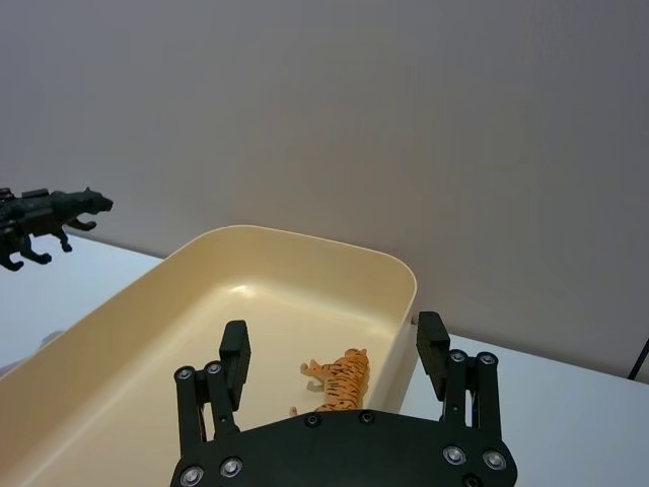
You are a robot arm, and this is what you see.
Operator: Which sits in front relative to the camera, point 96,206 or point 410,25? Reply in plain English.
Robot: Point 410,25 is nearer.
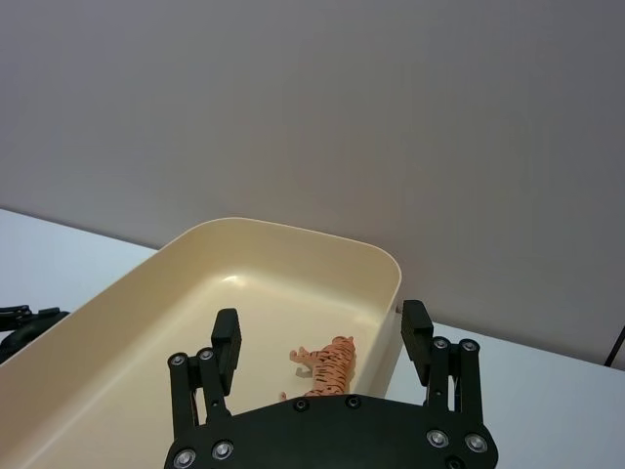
Operator: Which sits in front relative to the camera, point 140,289 or point 178,202? Reply in plain English.
Robot: Point 140,289 is nearer.
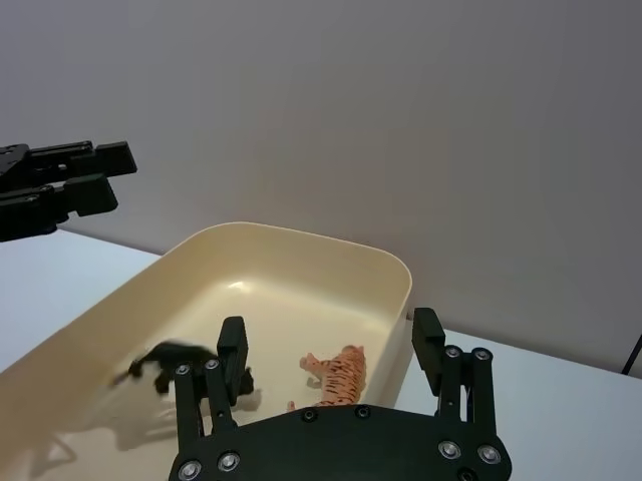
Operator: Which sits in front relative to the camera, point 269,73 or point 408,436? Reply in plain English.
Robot: Point 408,436 is nearer.
